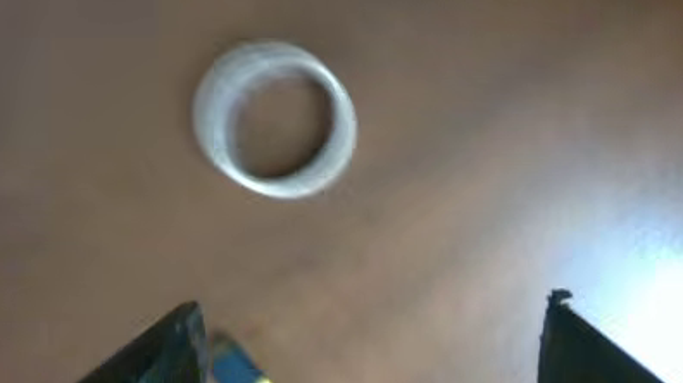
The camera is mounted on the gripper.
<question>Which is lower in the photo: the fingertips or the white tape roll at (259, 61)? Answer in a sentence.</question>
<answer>In the photo, the fingertips appear lower than the white tape roll at (259, 61).</answer>
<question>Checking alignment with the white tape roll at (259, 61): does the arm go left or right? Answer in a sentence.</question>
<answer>Pretty sure it's left.</answer>
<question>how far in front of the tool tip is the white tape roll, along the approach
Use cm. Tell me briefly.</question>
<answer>Around 29.1 centimetres forward.</answer>
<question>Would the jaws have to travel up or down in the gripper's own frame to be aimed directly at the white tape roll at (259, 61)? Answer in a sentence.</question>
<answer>Go down.</answer>
